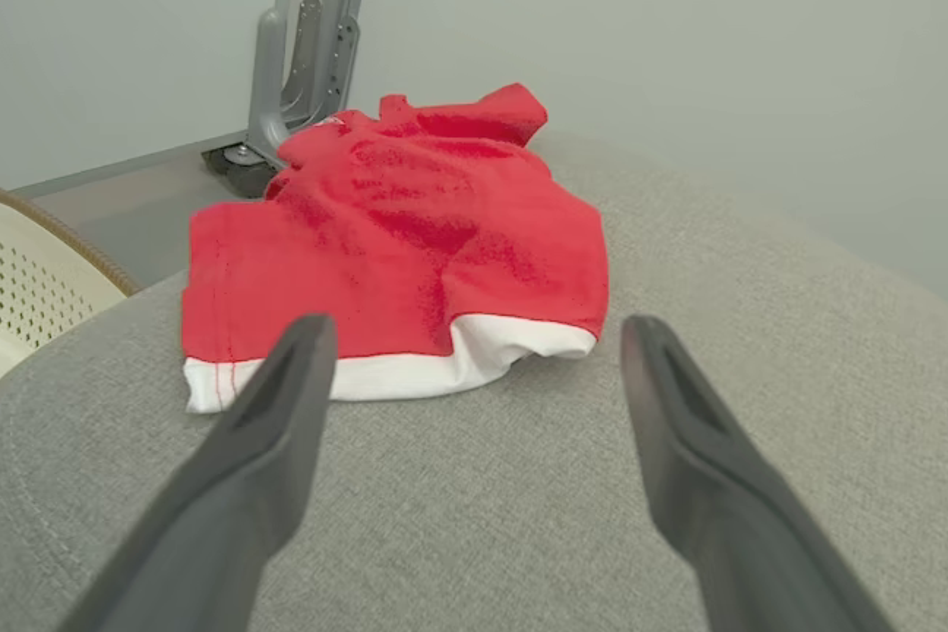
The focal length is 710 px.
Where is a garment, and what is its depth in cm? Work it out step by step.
Location: (419, 236)
Edges: (190, 265), (602, 229)
Size in pixels = √((602 − 190)² + (265 − 229)²) = 414 px
True size ≈ 19.0 cm
Distance = focal length × true size / size in pixels = 710 × 19.0 / 414 = 32.6 cm
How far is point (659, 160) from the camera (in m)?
0.54
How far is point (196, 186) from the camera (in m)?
0.98
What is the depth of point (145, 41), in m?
0.77
